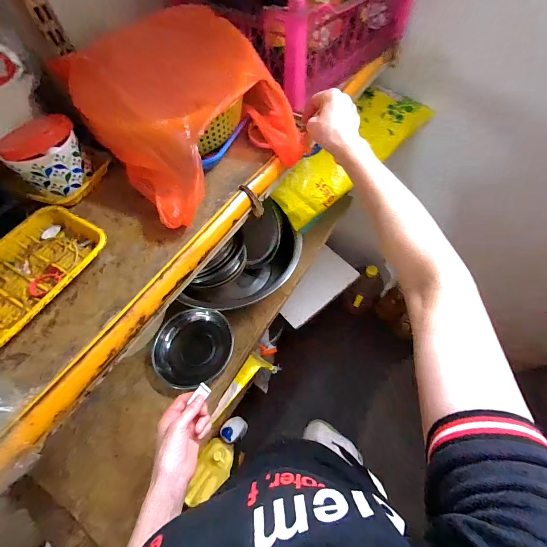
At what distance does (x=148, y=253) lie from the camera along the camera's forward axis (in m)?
0.352

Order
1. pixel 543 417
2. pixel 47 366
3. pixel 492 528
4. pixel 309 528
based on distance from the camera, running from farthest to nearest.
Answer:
pixel 543 417 → pixel 47 366 → pixel 309 528 → pixel 492 528

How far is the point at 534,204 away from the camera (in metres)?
0.888

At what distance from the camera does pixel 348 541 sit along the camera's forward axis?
0.177 metres

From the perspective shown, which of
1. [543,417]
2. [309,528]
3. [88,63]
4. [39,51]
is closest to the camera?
[309,528]

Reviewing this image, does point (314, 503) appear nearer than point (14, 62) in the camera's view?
Yes

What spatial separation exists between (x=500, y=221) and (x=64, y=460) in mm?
1464

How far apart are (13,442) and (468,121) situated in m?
1.092

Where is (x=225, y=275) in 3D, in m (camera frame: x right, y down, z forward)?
(-0.116, 0.004, 0.661)

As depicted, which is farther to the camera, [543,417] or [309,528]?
[543,417]

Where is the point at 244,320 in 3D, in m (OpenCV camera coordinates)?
(-0.071, 0.114, 0.678)

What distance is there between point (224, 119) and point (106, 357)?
336mm

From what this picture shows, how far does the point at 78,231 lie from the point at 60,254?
3.5 cm

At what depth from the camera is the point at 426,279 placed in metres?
0.263

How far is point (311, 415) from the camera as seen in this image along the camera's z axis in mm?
1233

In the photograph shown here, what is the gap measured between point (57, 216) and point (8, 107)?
0.173 metres

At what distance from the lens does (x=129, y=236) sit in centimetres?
36.4

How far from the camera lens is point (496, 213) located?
3.354ft

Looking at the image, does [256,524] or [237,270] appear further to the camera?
[237,270]

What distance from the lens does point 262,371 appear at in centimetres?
117.6

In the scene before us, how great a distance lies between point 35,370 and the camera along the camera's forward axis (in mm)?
284

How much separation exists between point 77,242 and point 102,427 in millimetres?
444

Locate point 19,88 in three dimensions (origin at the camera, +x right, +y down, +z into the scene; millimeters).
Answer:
(-343, -251, 373)
